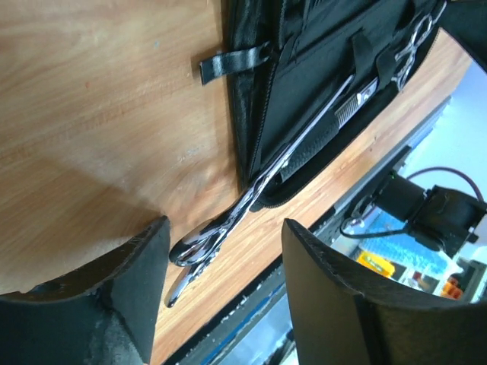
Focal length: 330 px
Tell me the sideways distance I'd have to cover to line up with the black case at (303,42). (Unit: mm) right: 33
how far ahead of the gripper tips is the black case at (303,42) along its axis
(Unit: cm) 5.5
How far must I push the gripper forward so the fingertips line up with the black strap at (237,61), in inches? 1.0
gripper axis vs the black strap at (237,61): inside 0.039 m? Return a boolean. false
